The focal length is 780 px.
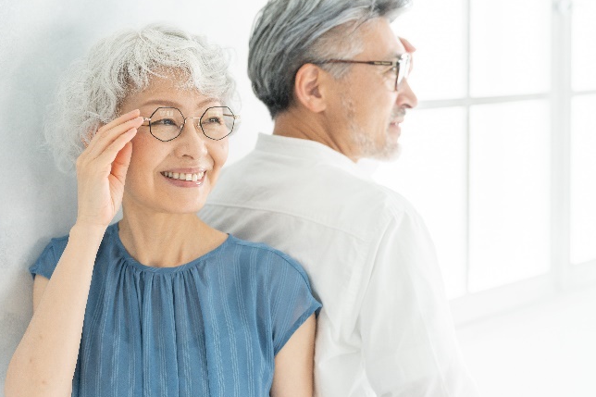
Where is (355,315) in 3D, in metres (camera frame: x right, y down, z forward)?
(0.11, 0.22, 1.47)

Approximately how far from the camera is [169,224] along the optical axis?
143 cm

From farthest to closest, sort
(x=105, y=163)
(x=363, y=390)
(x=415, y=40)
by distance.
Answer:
(x=415, y=40) → (x=363, y=390) → (x=105, y=163)

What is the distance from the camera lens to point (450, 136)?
266 cm

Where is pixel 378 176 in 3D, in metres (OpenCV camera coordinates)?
(0.26, -0.07, 2.52)

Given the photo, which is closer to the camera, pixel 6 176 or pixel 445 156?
pixel 6 176

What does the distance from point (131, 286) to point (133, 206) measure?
15 centimetres

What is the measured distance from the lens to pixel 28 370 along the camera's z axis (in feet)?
4.28

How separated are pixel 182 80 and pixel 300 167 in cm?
38

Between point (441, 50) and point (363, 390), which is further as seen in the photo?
point (441, 50)

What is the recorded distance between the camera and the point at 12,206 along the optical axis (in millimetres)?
1455

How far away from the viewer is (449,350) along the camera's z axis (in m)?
1.45

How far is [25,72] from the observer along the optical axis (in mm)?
1442

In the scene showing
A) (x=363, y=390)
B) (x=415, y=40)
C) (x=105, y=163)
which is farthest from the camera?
(x=415, y=40)

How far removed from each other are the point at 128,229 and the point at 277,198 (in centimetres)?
32

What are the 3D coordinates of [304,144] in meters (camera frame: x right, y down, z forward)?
(0.01, -0.12, 1.67)

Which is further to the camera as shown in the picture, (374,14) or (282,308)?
(374,14)

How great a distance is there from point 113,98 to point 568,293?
2.35 metres

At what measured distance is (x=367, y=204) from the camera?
1477 mm

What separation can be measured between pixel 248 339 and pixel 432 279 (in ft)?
1.18

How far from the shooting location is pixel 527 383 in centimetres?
287

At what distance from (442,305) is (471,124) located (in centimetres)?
136

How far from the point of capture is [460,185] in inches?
107
